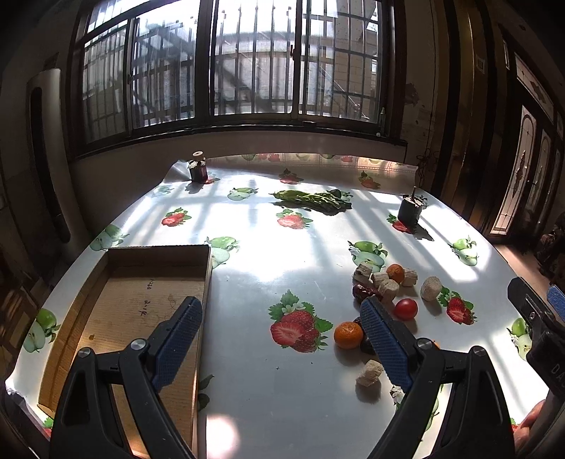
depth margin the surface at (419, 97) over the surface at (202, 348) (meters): 0.81
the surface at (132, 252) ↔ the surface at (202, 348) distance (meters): 0.21
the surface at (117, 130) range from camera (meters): 1.24
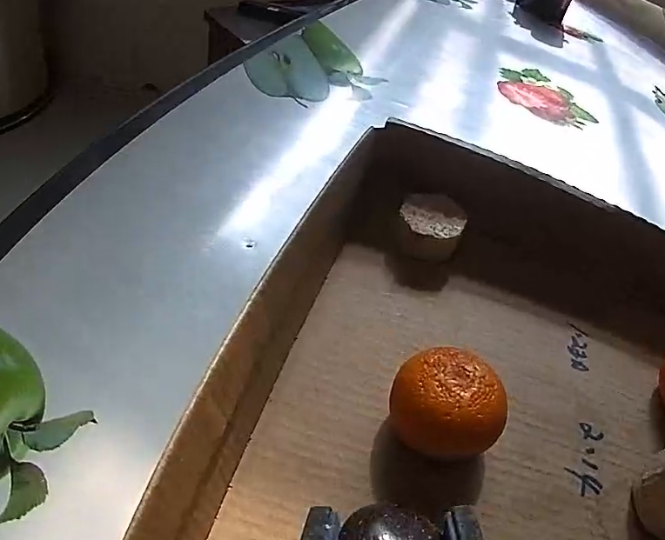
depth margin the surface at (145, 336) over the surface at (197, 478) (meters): 0.05
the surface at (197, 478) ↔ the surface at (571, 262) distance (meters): 0.17
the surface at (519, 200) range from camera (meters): 0.21
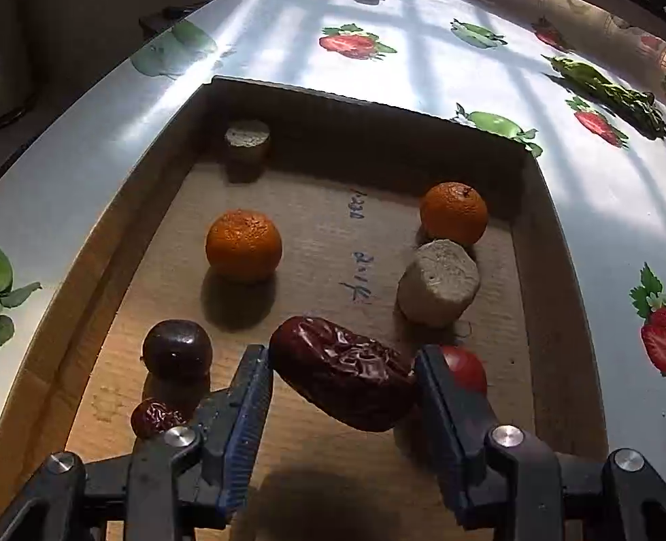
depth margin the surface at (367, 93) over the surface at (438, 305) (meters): 0.14
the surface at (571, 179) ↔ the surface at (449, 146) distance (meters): 0.12
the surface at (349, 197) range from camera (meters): 0.23
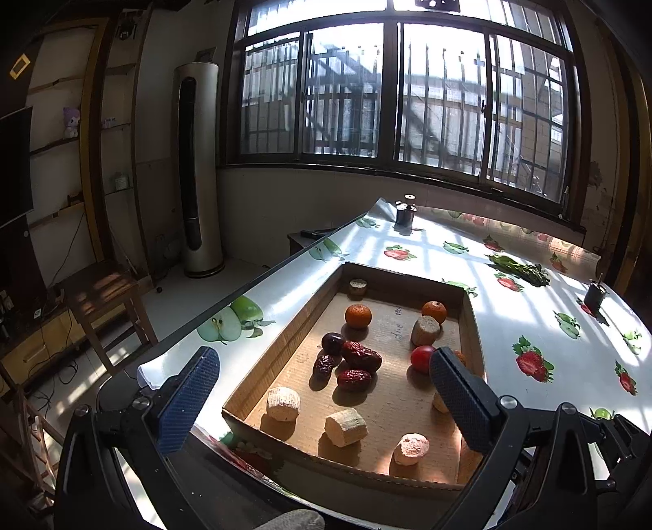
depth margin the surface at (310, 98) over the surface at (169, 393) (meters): 1.39
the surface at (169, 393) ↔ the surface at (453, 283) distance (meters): 0.47
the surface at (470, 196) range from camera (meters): 1.18
